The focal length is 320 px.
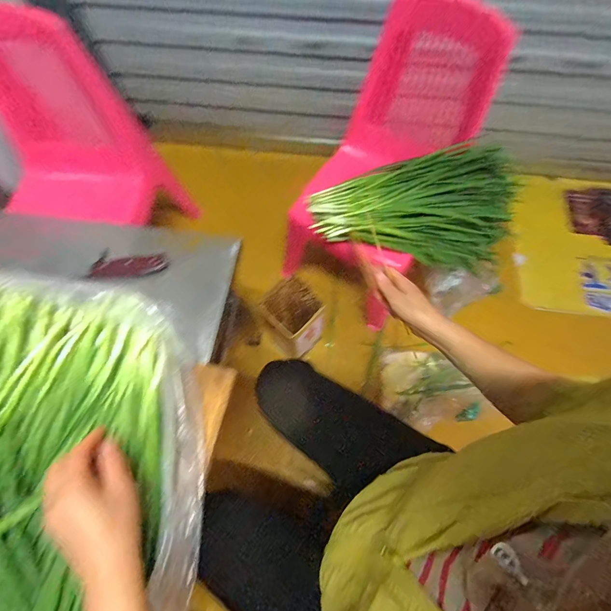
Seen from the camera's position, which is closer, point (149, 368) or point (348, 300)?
point (149, 368)

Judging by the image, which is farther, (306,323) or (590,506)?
(306,323)

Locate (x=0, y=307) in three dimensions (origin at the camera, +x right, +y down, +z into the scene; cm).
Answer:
(-37.5, 0.2, 39.9)

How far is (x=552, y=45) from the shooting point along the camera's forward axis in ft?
2.26

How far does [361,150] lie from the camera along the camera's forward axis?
1.10 metres

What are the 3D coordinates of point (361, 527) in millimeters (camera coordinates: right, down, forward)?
(57, 225, 329)

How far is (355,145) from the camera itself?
110.9 cm

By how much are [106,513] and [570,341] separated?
3.821 feet

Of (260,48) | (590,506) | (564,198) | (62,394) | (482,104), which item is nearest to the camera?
(590,506)

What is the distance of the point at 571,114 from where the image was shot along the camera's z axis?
866 millimetres

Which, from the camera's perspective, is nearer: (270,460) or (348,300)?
(270,460)

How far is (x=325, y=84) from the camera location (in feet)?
3.40

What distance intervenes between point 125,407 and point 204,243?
0.85m

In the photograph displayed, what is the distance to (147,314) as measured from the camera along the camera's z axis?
0.43 m

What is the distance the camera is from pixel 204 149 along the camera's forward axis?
4.732ft

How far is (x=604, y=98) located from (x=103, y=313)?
122.6 centimetres

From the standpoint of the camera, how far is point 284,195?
149.3 centimetres

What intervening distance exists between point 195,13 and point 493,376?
139.7 centimetres

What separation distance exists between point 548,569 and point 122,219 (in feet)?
3.88

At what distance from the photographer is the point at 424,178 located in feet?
2.28

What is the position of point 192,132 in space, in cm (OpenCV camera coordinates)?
(-47.8, -73.5, 137.6)

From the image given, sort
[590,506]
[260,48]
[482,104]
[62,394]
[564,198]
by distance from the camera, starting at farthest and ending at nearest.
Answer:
[260,48], [564,198], [482,104], [62,394], [590,506]

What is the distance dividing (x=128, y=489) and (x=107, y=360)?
0.522 ft
